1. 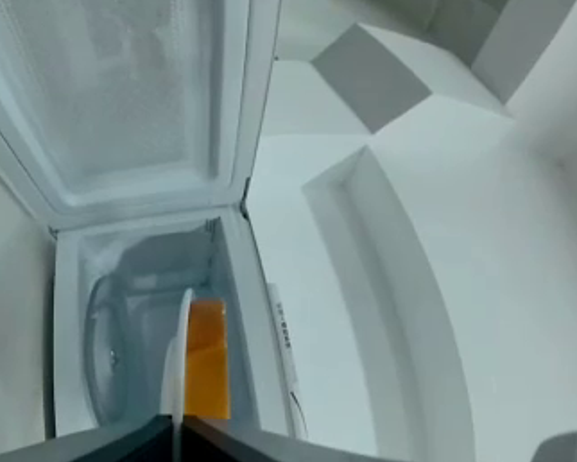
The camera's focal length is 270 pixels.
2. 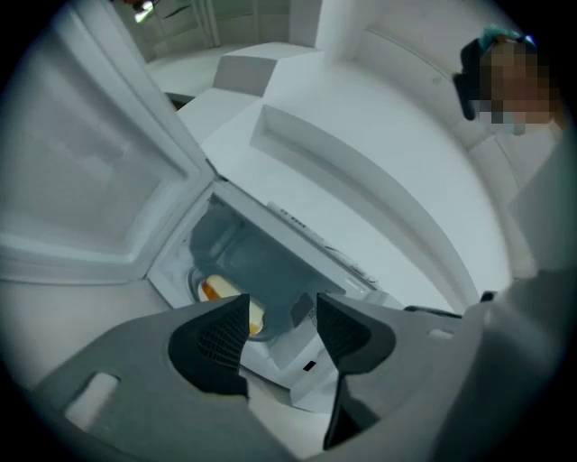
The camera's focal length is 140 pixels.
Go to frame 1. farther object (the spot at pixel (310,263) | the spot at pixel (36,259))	spot at pixel (310,263)
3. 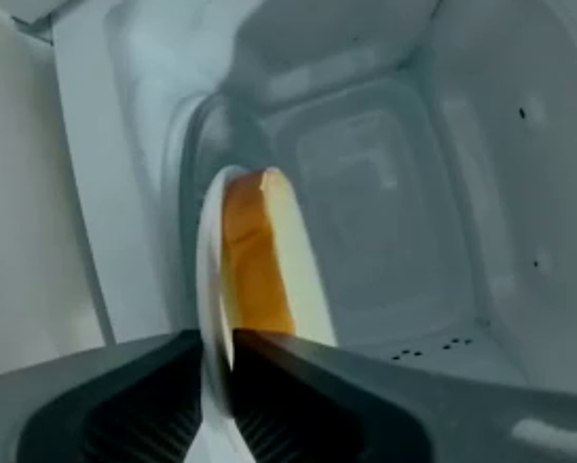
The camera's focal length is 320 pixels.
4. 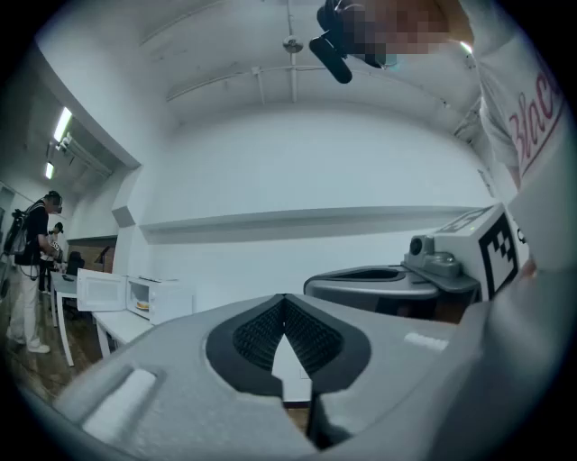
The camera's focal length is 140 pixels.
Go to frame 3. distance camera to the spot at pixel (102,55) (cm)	9.4
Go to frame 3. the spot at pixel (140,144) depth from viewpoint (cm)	10.7
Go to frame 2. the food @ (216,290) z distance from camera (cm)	22.3
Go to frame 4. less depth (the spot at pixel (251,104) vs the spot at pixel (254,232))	spot at pixel (254,232)
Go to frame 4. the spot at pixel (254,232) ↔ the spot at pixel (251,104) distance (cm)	174.7
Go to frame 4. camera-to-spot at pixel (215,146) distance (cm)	115.5
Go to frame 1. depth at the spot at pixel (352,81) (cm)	87.7
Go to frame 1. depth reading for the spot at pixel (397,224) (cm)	75.2
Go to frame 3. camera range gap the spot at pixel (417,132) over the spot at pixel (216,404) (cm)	22.2
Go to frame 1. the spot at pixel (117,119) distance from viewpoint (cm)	19.4
